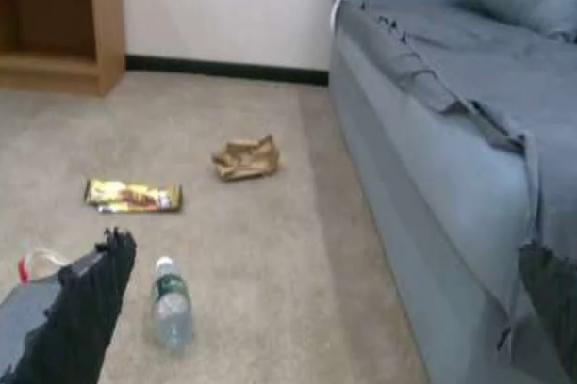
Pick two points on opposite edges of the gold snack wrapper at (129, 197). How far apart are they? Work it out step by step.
Physical size ≈ 20.9 cm
Edges: (85, 195), (182, 201)
Apparent size = √((182 - 85)² + (201 - 195)²) = 97 px
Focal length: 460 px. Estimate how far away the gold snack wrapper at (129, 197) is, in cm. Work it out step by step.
Depth = focal length · physical size / apparent size = 460 · 20.9 / 97 = 99.1 cm
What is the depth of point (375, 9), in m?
1.174
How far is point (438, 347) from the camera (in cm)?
65.2
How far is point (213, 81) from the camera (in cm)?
179.5
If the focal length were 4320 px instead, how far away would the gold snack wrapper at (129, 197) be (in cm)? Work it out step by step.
Depth = focal length · physical size / apparent size = 4320 · 20.9 / 97 = 930.8 cm
